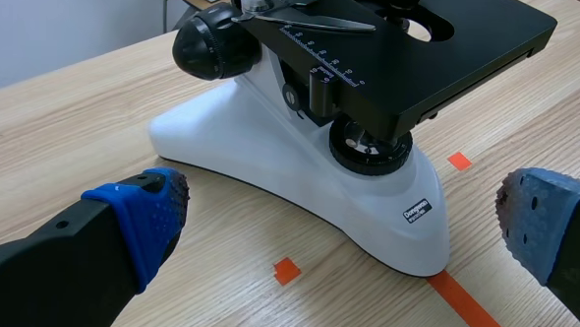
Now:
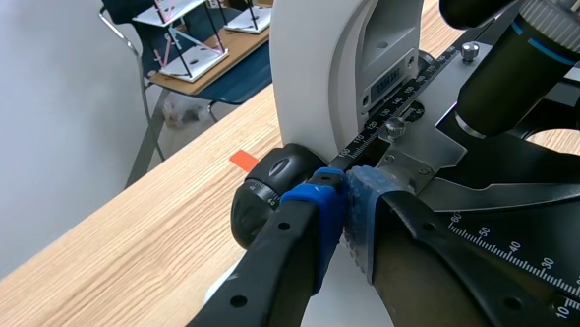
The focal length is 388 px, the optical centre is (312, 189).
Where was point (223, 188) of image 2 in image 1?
hidden
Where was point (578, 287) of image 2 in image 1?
[333, 62]
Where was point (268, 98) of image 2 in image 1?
hidden
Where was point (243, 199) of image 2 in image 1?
[186, 27]
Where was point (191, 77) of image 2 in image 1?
out of view
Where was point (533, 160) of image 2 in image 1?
[356, 10]
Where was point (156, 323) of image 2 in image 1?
[112, 143]
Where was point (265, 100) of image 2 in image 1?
hidden
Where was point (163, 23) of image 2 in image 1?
out of view
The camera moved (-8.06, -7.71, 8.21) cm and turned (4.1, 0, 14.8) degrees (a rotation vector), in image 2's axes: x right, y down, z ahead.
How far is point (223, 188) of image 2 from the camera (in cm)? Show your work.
In image 1: hidden, so can't triangulate
Estimated depth ≈ 41.4 cm
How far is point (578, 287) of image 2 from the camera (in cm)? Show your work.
In image 1: (333, 62)
Lens distortion: small
With the camera's turn undone = (333, 62) rotated by (-4.1, 0, -14.8) degrees = (304, 91)
Parallax in x = 304 - 578 = -274 px
Pixels from centre = 304 - 312 = -8 px
Depth = (focal length · move right - pixels from centre · move ahead) / parallax = (388 · (-8.06) - (-8) · 8.21) / (-274) = (-3127.28 - (-65.68)) / (-274) = -3061.6 / (-274) = 11.2 cm
